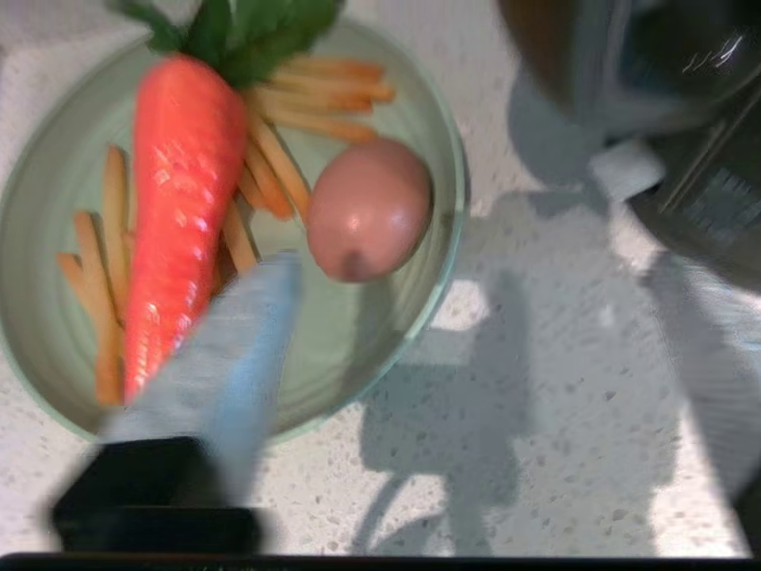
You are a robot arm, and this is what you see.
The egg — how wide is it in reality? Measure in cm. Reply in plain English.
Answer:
Edge to edge, the egg spans 4.4 cm.
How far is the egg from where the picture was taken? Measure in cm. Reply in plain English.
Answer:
Measured from the camera, the egg is 18.5 cm away.
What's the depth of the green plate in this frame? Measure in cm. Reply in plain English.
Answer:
The depth at the green plate is 21.6 cm.
